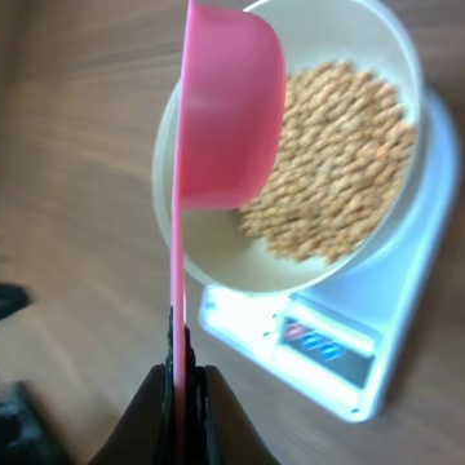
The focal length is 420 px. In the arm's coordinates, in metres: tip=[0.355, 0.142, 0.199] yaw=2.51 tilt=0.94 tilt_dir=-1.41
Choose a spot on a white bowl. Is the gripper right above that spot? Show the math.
White bowl: pixel (330, 30)
Where the gripper would land: (440, 337)
Offset right in the image ≈ -0.020 m
Offset up in the image ≈ 0.168 m
Image right, in the arm's axes = (cos(yaw), sin(yaw)) = (cos(2.51), sin(2.51)) = (-0.807, 0.590)
Image up, in the arm's axes = (-sin(yaw), cos(yaw)) = (-0.590, -0.807)
Move = offset right × image right + offset up × image up = -0.020 × (-0.807, 0.590) + 0.168 × (-0.590, -0.807) = (-0.083, -0.147) m
Target = tip + move = (0.355, 0.142) + (-0.083, -0.147) = (0.272, -0.005) m
Length of the move = √((-0.083)² + (-0.147)²) = 0.169 m
Lined up (within 0.02 m)? 0.169 ≥ 0.02, so no
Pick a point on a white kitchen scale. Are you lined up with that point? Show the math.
White kitchen scale: pixel (322, 335)
Where the gripper would land: (440, 337)
Offset right in the image ≈ -0.066 m
Offset up in the image ≈ -0.001 m
Image right, in the arm's axes = (cos(yaw), sin(yaw)) = (cos(2.51), sin(2.51)) = (-0.807, 0.590)
Image up, in the arm's axes = (-sin(yaw), cos(yaw)) = (-0.590, -0.807)
Move = offset right × image right + offset up × image up = -0.066 × (-0.807, 0.590) + (-0.001) × (-0.590, -0.807) = (0.054, -0.038) m
Target = tip + move = (0.355, 0.142) + (0.054, -0.038) = (0.409, 0.104) m
Length of the move = √(0.054² + (-0.038)²) = 0.066 m
Lined up (within 0.02 m)? 0.066 ≥ 0.02, so no
